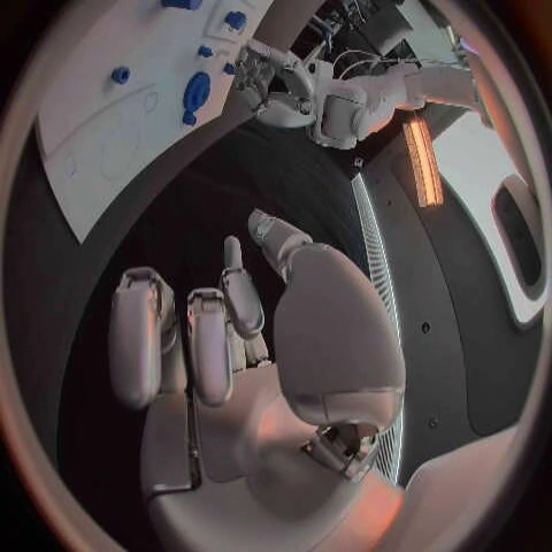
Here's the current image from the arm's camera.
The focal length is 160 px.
Measured from the camera, the surface at (146, 152) is 162 mm away.
The distance from the surface at (163, 176) to the surface at (214, 133) is 224 mm.
Measured in 3D, the distance from the surface at (193, 155) to the surface at (159, 152) is 175 mm.
The range from the camera to the surface at (193, 155) is 342 mm.
The camera is separated from the surface at (152, 184) by 230 mm.
Seen from the camera, the surface at (159, 152) lies at a depth of 193 mm.
Measured from the camera, the surface at (163, 176) is 258 mm away.
The surface at (159, 135) is at a depth of 168 mm.
